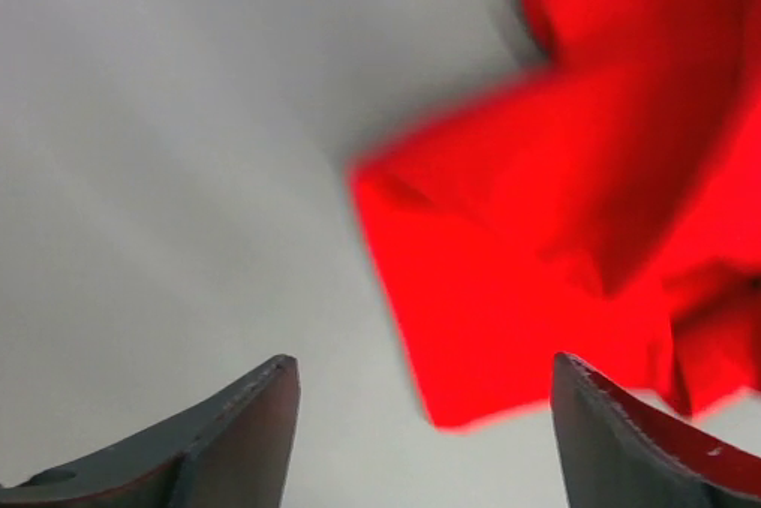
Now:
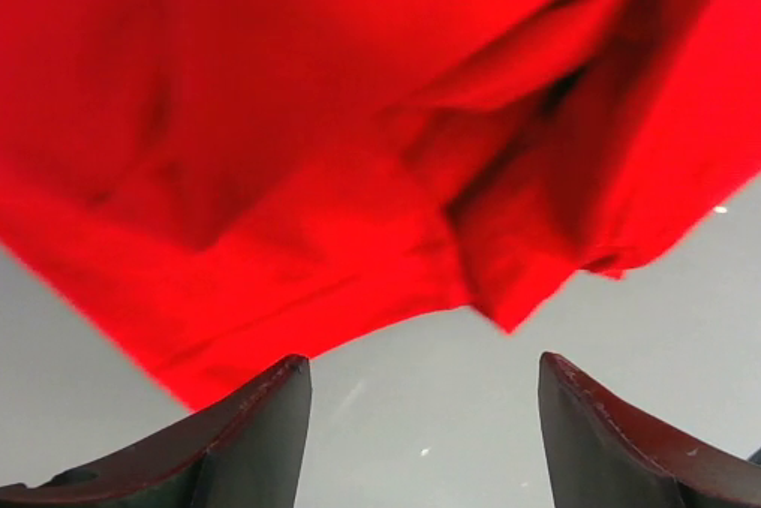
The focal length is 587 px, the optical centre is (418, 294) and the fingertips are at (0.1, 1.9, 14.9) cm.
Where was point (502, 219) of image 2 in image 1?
[719, 341]
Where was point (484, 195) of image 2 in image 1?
[706, 322]
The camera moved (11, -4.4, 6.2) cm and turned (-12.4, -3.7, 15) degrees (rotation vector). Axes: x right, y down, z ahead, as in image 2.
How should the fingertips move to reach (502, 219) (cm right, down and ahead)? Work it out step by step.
Match in image 1: (719, 341)
Lens distortion: small
Corrected for the turn = (719, 341) rotated by (12.4, 3.7, -15) degrees = (760, 124)
Shift in x = 760 − 502 = 258 px
Pixels from centre = 760 − 418 = 342 px
Depth = (focal length × move right − pixels from centre × move ahead) ÷ shift = (587 × 11 − 342 × 6.2) ÷ 258 = (6457 − 2120.4) ÷ 258 = 4336.6 ÷ 258 = 16.8 cm
Right of the camera = (x − centre x) × depth ÷ focal length = (502 − 418) × 16.8 ÷ 587 = 2.4 cm
Down from the camera = (y − centre y) × depth ÷ focal length = (219 − 294) × 16.8 ÷ 587 = -2.1 cm
From the fingertips = (right, down, depth) − fingertips = (2.4, -2.1, 16.8) − (0.1, 1.9, 14.9) = (2.3, -4.0, 1.9) cm
Would the fingertips close on that exact spot? no
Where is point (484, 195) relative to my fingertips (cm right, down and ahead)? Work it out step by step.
Match in image 1: (706, 322)
Lens distortion: small
Corrected for the turn = (706, 322) rotated by (12.4, 3.7, -15) degrees = (743, 108)
Shift in x = 743 − 484 = 259 px
Pixels from centre = 743 − 418 = 325 px
Depth = (focal length × move right − pixels from centre × move ahead) ÷ shift = (587 × 11 − 325 × 6.2) ÷ 259 = (6457 − 2015) ÷ 259 = 4442 ÷ 259 = 17.2 cm
Right of the camera = (x − centre x) × depth ÷ focal length = (484 − 418) × 17.2 ÷ 587 = 1.9 cm
Down from the camera = (y − centre y) × depth ÷ focal length = (195 − 294) × 17.2 ÷ 587 = -2.9 cm
From the fingertips = (right, down, depth) − fingertips = (1.9, -2.9, 17.2) − (0.1, 1.9, 14.9) = (1.8, -4.8, 2.3) cm
Would the fingertips close on that exact spot? no
